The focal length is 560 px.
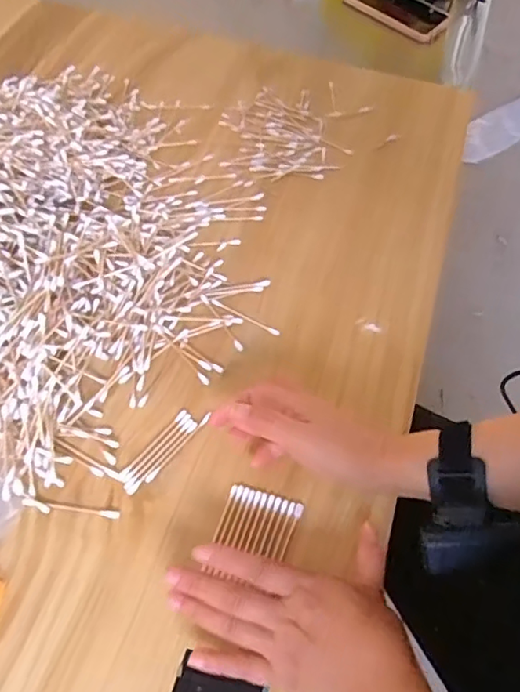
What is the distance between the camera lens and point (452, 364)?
43.22 inches

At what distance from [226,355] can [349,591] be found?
0.224 metres

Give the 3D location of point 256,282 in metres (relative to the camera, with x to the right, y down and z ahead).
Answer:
(0.002, -0.064, 0.537)

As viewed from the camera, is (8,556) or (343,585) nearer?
(343,585)

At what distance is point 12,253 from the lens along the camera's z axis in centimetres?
53.9

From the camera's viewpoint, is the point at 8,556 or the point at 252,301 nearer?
the point at 8,556

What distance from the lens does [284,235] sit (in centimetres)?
58.0

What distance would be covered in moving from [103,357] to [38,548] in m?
0.155

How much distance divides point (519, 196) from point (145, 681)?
1.326 meters

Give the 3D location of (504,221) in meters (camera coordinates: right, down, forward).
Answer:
(0.605, -0.311, 1.274)

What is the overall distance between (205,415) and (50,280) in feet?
0.601

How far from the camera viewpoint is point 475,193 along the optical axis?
1309 mm

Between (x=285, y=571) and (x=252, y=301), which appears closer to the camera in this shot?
(x=285, y=571)

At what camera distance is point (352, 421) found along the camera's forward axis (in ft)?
1.265

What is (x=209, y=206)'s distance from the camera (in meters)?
0.584

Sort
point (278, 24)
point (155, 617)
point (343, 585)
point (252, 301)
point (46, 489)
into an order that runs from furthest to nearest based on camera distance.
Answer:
point (278, 24)
point (252, 301)
point (46, 489)
point (155, 617)
point (343, 585)

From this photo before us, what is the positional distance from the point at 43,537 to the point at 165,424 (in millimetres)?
116

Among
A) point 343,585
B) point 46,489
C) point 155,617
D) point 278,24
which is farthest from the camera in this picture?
point 278,24

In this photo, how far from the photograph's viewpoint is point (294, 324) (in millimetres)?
519

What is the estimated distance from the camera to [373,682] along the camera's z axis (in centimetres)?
31.5

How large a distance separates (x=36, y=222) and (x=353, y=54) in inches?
24.76

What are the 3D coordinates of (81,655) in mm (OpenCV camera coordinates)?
(-115, 207, 403)

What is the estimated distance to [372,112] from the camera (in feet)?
2.164
